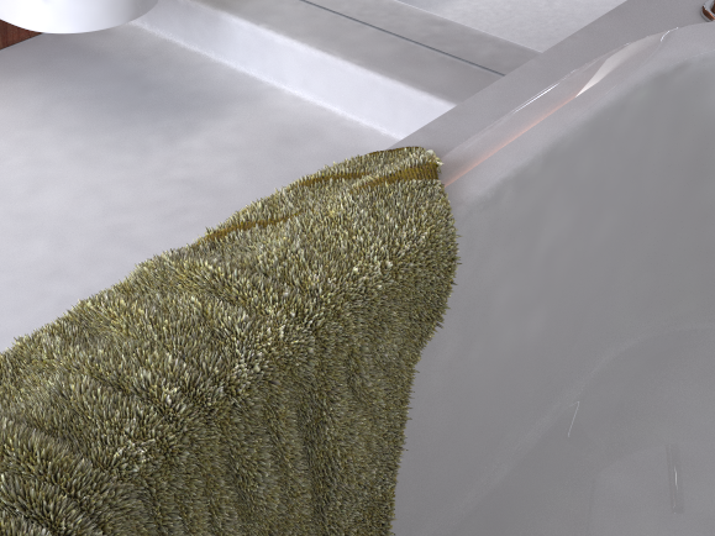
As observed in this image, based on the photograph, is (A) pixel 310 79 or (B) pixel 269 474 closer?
(B) pixel 269 474

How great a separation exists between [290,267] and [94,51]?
1.68 m

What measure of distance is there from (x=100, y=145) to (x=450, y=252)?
1.28 metres

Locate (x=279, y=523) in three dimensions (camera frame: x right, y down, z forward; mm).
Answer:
(-73, 241, 1066)

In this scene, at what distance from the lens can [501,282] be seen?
4.36ft

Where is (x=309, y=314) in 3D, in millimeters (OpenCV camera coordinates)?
(-45, 43, 1034)

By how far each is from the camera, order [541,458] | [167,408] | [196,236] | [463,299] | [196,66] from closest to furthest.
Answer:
[167,408] < [463,299] < [541,458] < [196,236] < [196,66]

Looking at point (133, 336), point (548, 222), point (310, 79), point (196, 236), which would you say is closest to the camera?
point (133, 336)

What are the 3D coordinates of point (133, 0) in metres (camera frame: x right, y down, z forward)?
(-0.44, -0.53, 2.14)

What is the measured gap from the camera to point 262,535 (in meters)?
1.04

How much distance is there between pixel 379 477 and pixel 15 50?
1803mm

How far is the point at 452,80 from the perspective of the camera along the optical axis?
2.19 meters

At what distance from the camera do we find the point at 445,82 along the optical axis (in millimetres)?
2190

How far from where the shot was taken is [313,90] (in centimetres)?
237

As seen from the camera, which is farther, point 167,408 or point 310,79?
point 310,79

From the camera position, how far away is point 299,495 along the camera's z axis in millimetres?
1081

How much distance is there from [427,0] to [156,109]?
63 cm

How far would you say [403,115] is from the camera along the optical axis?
2220 millimetres

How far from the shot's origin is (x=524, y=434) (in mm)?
1488

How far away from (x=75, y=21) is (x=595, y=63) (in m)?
1.09

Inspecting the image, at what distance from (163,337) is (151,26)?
182 cm

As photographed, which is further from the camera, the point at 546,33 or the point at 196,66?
the point at 196,66

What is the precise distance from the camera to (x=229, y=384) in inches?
38.4
